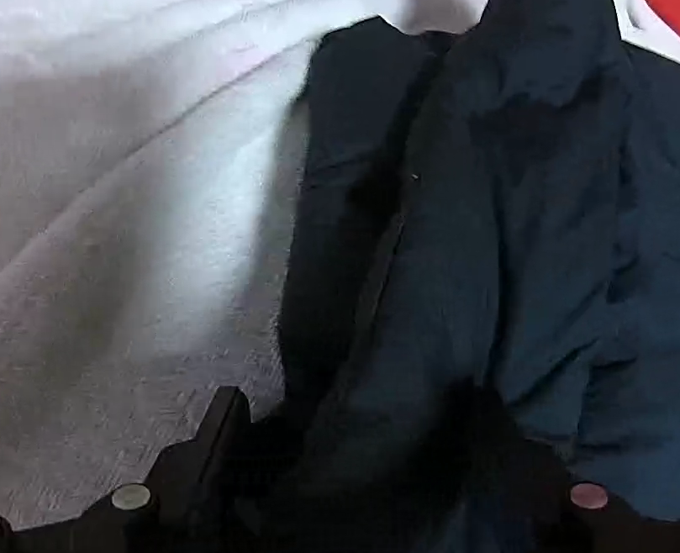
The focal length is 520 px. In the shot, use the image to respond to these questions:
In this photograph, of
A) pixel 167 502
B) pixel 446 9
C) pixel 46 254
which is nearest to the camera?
pixel 167 502

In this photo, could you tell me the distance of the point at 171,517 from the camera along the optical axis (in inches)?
2.84

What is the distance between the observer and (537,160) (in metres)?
0.127

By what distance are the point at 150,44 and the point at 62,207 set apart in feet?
0.237

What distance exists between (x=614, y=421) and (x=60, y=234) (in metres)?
0.162

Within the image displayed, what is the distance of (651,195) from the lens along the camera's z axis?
0.161 metres

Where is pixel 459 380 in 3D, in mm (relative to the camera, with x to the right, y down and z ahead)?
(24, 21, 102)

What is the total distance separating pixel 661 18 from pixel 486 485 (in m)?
0.672

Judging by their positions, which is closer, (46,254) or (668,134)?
(46,254)

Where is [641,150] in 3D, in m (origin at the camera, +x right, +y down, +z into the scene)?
(0.116, -0.048, 0.170)

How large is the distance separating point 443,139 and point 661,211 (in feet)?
0.327

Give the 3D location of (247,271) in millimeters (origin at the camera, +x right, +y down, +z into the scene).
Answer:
(-25, -1, 139)

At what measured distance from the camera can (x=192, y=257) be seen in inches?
5.29

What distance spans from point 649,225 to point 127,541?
0.579 feet

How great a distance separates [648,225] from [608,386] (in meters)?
0.061

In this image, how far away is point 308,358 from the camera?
0.124m

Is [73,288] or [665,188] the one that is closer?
[73,288]

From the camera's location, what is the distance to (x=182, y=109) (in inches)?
5.97

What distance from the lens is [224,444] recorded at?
0.302ft

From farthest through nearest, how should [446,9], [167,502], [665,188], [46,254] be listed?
[446,9], [665,188], [46,254], [167,502]

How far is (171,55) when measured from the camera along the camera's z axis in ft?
0.520

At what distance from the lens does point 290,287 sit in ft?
0.419
